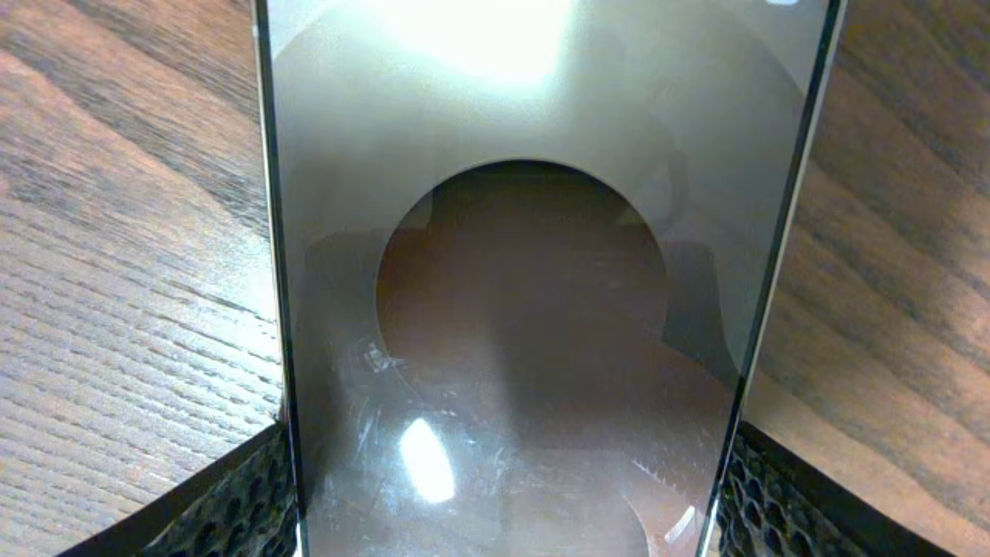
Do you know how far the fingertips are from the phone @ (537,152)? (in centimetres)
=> 5.7 centimetres.
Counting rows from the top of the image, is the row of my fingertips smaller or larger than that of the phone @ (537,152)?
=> Larger.
